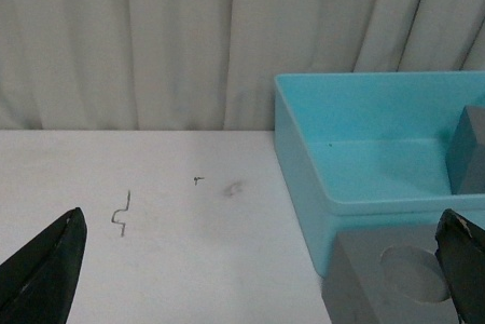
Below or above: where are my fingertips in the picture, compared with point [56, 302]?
Above
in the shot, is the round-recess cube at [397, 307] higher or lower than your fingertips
Lower
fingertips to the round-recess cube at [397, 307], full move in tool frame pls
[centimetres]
Right: 11.3 cm / down: 17.6 cm / forward: 10.5 cm
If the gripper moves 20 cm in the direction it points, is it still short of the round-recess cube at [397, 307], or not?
No
